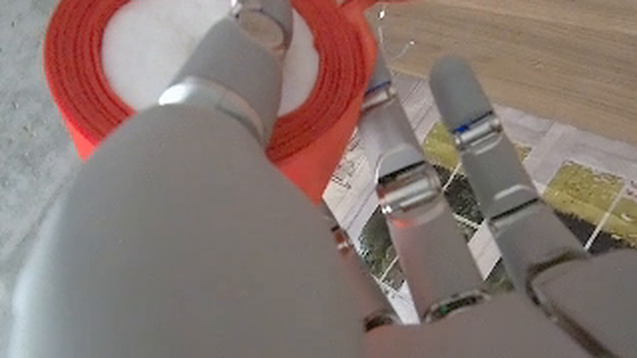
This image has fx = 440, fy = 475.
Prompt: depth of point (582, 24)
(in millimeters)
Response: The depth is 491 millimeters.

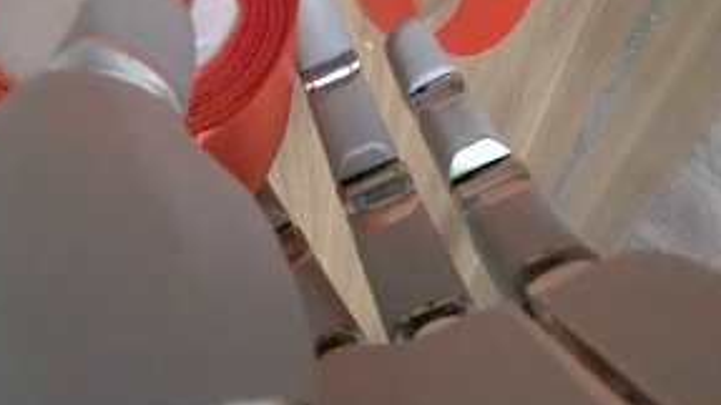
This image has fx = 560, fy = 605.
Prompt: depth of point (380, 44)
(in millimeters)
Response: The depth is 272 millimeters.

